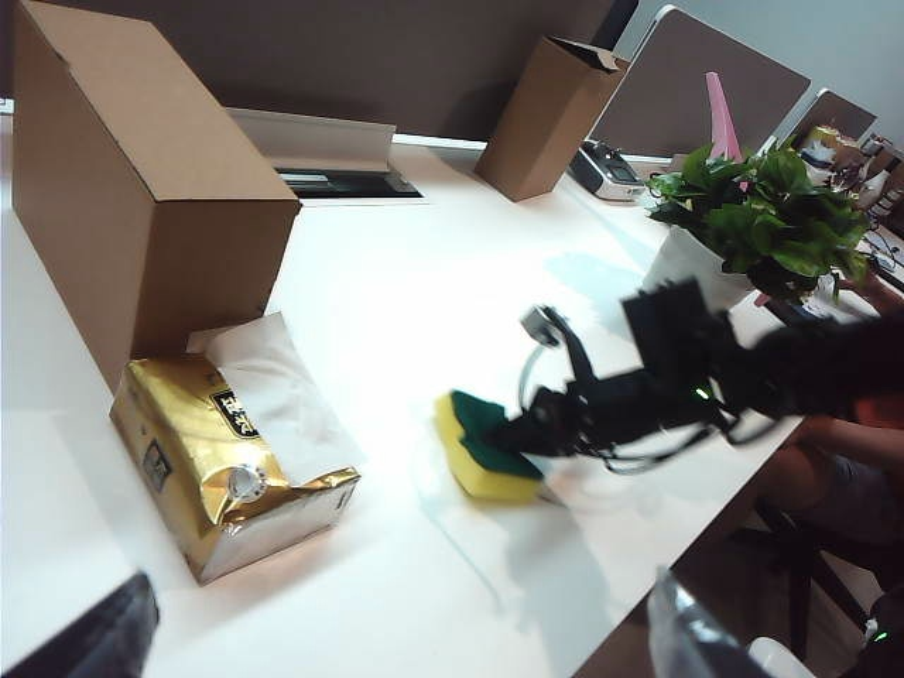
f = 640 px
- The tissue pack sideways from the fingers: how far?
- That's 12.4 cm left.
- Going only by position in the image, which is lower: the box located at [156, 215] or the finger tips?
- The finger tips are lower in the image.
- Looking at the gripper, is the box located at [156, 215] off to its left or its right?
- Looks like left.
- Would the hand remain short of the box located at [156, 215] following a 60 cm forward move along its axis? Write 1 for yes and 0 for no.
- 0
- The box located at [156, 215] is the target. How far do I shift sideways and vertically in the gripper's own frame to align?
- Shift 16.2 cm left and 3.1 cm down.
